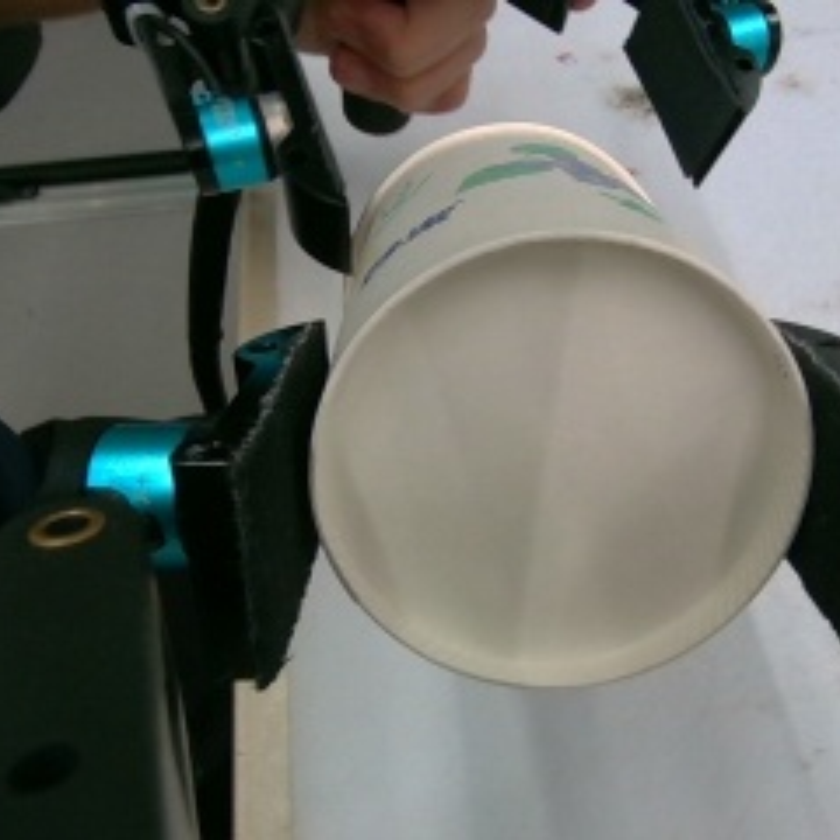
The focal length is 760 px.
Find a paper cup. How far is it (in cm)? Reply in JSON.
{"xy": [558, 453], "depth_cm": 8.2}
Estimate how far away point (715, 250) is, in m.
0.288
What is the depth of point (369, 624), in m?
0.205
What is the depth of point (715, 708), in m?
0.187
